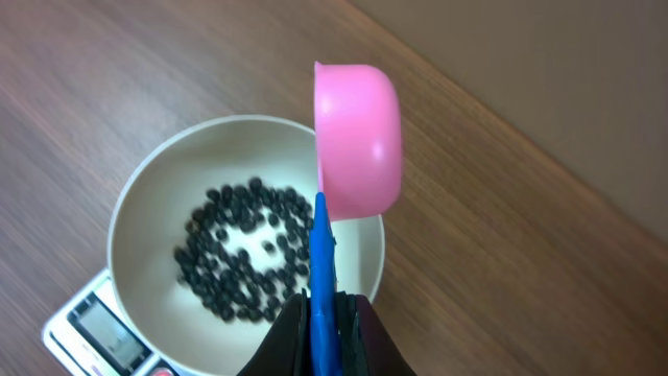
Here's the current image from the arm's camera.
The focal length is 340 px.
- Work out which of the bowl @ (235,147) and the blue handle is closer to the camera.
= blue handle
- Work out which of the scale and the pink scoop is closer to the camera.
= pink scoop
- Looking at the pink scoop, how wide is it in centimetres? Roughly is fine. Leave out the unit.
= 3
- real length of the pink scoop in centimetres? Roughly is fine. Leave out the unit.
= 6
